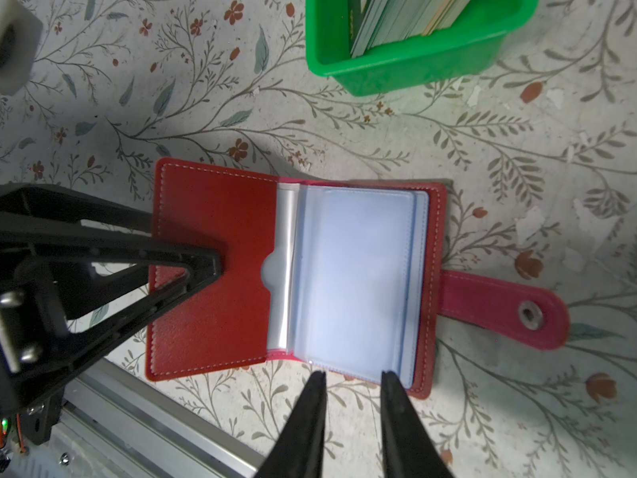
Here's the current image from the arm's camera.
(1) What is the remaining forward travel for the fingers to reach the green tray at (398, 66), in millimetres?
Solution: Around 82mm
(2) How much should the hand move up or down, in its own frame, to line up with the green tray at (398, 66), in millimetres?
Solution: Up 97mm
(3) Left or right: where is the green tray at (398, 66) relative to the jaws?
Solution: Right
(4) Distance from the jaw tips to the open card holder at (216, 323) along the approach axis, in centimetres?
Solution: Around 5.0cm
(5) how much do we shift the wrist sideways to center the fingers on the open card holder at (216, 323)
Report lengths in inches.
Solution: Left 2.9in
